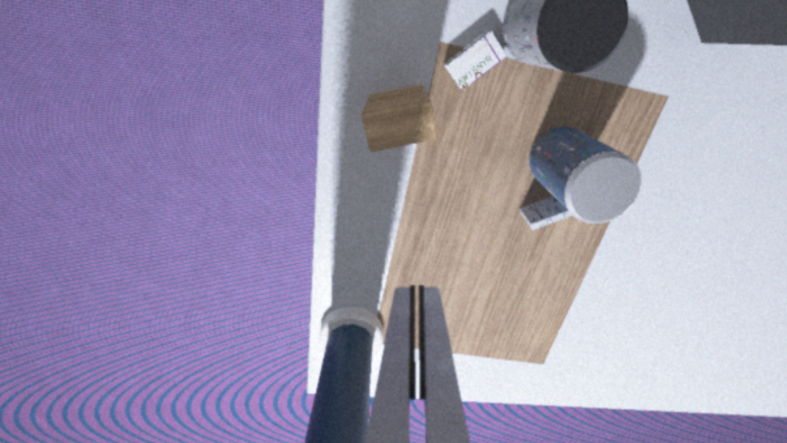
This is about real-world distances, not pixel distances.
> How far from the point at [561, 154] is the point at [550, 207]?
Roughly 9.6 centimeters.
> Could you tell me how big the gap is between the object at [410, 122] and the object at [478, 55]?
Roughly 3.1 centimeters.
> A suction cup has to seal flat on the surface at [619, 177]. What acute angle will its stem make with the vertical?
Roughly 0°.
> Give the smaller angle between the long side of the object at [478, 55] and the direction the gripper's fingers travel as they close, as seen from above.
Roughly 37°.
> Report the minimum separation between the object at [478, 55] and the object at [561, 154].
Roughly 10.2 centimeters.
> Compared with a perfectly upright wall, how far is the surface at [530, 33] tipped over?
Roughly 0°.
